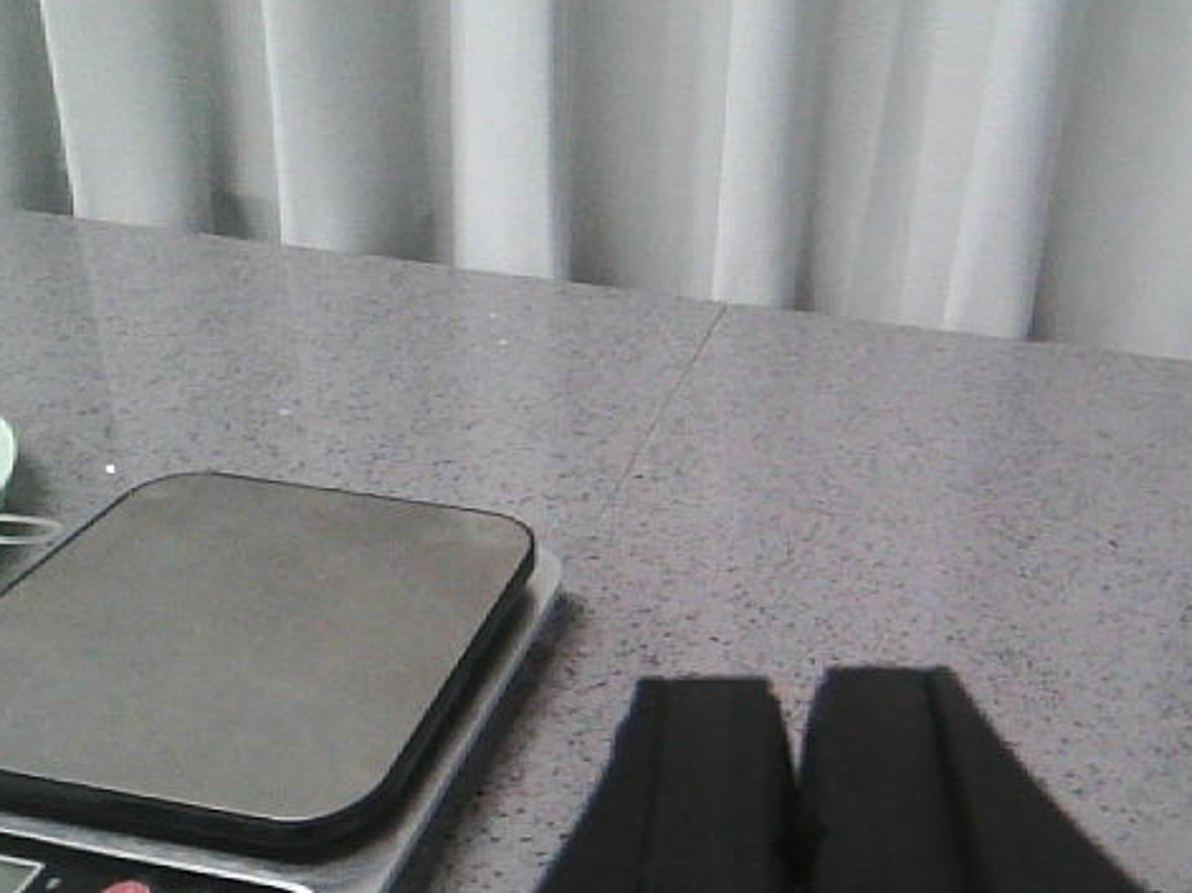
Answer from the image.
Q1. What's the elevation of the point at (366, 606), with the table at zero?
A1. about 1.5 inches

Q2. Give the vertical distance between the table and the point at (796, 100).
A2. about 4.4 inches

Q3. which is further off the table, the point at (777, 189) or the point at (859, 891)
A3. the point at (859, 891)

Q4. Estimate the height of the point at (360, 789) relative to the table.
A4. about 1.4 inches

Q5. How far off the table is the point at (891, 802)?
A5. about 7.4 inches

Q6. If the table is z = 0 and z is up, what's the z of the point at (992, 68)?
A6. about 5.5 inches

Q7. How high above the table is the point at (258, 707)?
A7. about 1.5 inches

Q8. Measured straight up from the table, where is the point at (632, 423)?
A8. about 0.0 inches

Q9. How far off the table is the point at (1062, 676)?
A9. about 0.0 inches

